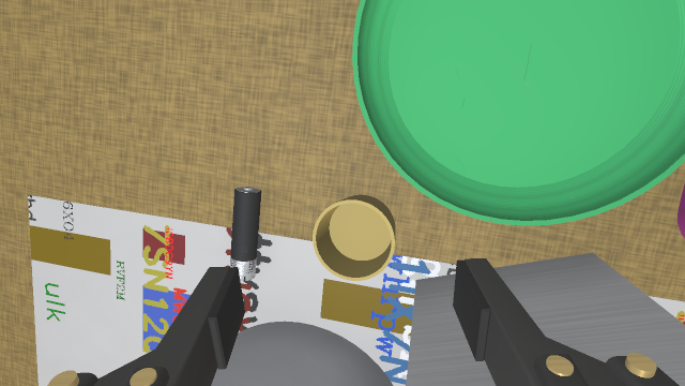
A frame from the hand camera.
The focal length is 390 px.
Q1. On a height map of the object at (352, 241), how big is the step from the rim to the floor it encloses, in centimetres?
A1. 2

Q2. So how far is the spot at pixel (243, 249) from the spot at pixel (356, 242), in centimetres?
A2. 6

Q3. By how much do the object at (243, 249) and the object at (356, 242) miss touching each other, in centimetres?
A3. 4

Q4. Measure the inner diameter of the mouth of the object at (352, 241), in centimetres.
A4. 4

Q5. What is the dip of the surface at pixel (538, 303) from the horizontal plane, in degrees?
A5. 90

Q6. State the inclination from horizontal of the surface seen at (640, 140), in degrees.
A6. 31

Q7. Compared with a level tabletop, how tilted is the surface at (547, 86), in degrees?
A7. 0

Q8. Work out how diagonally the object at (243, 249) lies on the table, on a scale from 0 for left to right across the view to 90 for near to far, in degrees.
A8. 83

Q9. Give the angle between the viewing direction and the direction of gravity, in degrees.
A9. 16

